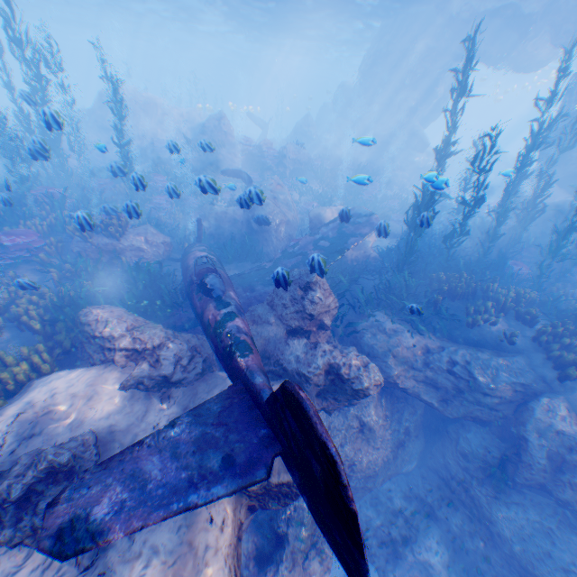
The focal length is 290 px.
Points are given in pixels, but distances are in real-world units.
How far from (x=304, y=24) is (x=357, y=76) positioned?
25.5 feet

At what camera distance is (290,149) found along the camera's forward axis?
67.4ft

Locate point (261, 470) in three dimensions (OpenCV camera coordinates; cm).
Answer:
(-32, 211, 335)

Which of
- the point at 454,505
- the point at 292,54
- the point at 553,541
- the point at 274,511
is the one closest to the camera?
the point at 274,511

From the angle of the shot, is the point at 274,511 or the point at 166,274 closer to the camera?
the point at 274,511

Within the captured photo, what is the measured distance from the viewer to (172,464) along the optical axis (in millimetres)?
3455

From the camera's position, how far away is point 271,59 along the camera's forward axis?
54938mm

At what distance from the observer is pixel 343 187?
20922mm

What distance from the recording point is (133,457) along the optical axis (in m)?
3.56

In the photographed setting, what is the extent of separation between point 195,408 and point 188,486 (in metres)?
1.12

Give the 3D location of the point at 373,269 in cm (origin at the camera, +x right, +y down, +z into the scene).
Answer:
(361, -82, 1221)

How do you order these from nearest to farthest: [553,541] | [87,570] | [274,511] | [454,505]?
[87,570] → [274,511] → [553,541] → [454,505]

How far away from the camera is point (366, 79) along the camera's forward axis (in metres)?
28.6

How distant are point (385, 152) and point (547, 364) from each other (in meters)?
25.8

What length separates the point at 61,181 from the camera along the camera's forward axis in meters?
16.5

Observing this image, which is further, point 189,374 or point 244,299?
point 244,299

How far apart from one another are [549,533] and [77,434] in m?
11.1

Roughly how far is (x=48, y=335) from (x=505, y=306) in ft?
43.8

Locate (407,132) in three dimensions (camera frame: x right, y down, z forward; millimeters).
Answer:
(11134, -14690, 27094)

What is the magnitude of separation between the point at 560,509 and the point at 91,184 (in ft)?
78.9

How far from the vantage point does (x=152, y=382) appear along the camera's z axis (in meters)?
6.06

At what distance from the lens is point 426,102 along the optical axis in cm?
2612

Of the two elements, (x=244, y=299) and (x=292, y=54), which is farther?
(x=292, y=54)
